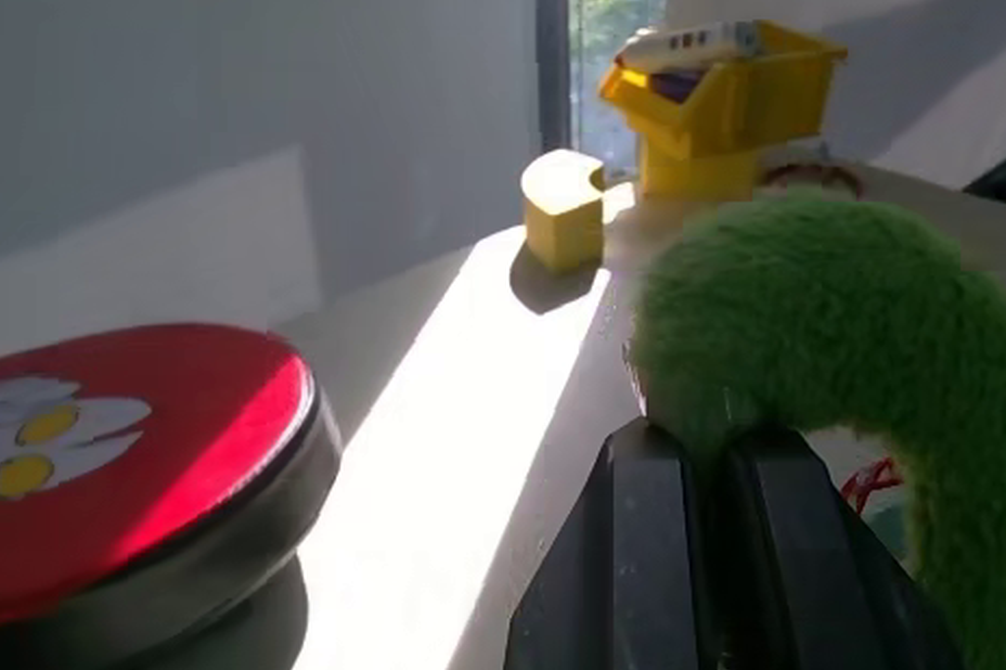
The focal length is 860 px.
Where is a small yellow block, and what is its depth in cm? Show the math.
Pixel: (562, 185)
Edges: (525, 211), (601, 211)
Size in pixels = 601 - 525 = 76 px
True size ≈ 5.3 cm
Distance = focal length · true size / size in pixels = 860 · 5.3 / 76 = 60.0 cm
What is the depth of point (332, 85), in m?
0.728
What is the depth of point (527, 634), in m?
0.066
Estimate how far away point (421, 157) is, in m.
0.823
